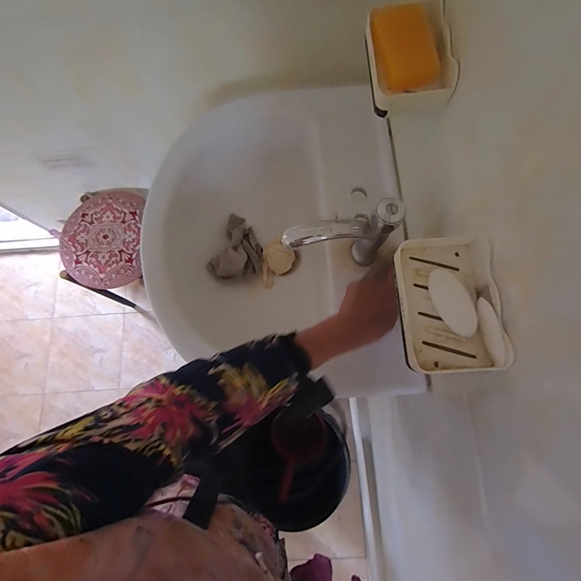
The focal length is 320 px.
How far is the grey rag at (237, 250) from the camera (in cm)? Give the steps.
Endpoints: (234, 213), (234, 279)
Actual span ≈ 13.2 cm
Span in the image = 279 - 213 = 66 px
Depth = focal length × actual span / span in the image = 320 × 13.2 / 66 = 64.0 cm
